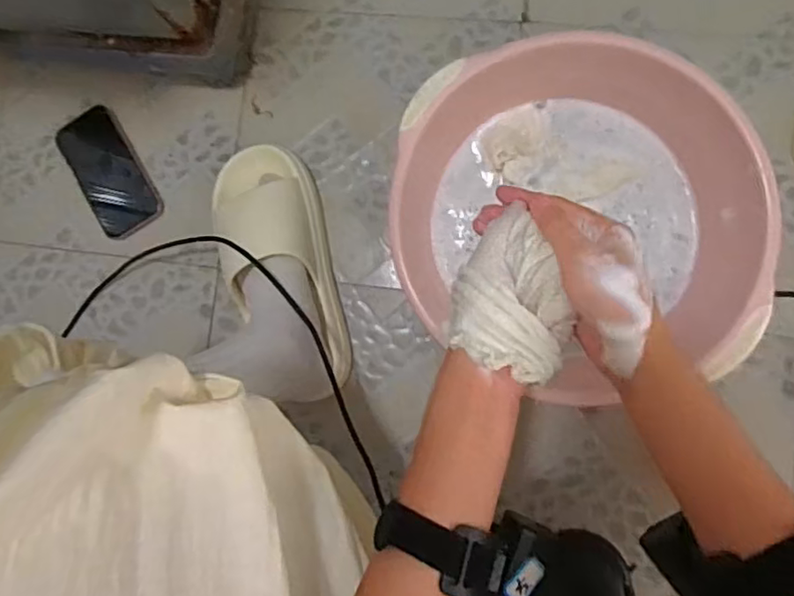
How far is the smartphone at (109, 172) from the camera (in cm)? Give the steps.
Edge pixels: (77, 115), (140, 229)
True size parallel to the image plane ≈ 14.7 cm
Size in the image = √((140 - 77)² + (229 - 115)²) = 130 px
Focal length ≈ 600 px
Distance from the camera = focal length × true size / size in the image = 600 × 14.7 / 130 = 67.8 cm
